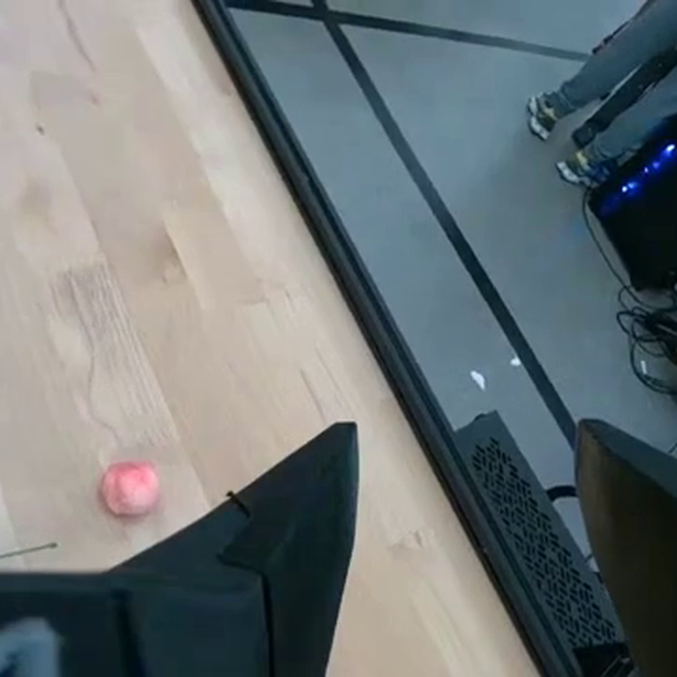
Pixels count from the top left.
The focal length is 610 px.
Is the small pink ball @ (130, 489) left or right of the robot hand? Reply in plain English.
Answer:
To line up with the small pink ball @ (130, 489), the gripper must shift left.
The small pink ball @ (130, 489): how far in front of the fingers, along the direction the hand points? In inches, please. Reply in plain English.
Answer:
Counting only the direction the gripper points, the small pink ball @ (130, 489) is ahead of the jaw tips by 6.9 in.
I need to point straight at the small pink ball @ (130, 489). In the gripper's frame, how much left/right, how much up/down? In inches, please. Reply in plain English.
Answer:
The alignment correction needed for the small pink ball @ (130, 489) in the gripper's own frame is 6.1 in to the left and 5.1 in down.
